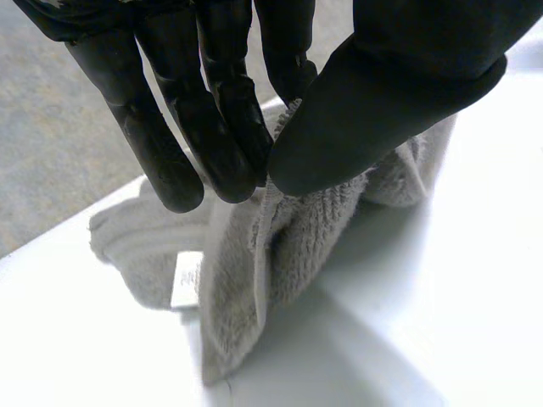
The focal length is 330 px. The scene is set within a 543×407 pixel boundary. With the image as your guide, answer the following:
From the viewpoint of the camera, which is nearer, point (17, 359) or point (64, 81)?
point (17, 359)

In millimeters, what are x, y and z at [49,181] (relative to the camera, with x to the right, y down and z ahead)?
(-394, -43, 585)

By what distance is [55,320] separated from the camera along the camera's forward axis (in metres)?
0.331

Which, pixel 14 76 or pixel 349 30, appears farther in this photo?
pixel 349 30

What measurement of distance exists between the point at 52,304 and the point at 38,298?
0.132 ft

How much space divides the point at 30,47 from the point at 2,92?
3.35 inches

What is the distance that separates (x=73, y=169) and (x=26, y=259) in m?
0.173

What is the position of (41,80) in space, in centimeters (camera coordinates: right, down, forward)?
(-37.7, -20.5, 53.9)

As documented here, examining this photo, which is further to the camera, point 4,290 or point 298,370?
point 4,290

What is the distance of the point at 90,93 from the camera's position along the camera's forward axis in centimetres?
57.3

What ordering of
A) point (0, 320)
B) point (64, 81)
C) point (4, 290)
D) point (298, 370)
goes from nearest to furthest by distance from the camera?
point (298, 370)
point (0, 320)
point (4, 290)
point (64, 81)

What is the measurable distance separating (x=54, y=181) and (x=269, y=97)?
44.7 cm

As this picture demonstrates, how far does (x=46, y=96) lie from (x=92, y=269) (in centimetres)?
34.4

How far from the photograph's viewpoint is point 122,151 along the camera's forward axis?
623mm

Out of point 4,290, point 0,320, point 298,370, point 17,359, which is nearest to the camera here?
point 298,370

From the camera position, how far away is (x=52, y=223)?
1.990 feet

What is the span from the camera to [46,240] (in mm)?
555

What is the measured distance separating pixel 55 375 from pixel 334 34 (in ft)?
2.541

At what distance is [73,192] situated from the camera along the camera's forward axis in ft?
1.991

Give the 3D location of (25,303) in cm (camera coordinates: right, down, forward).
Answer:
(-29.2, 11.5, 38.9)

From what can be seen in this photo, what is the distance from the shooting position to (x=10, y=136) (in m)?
0.543

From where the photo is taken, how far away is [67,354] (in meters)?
0.281

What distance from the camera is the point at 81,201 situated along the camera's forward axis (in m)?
0.617
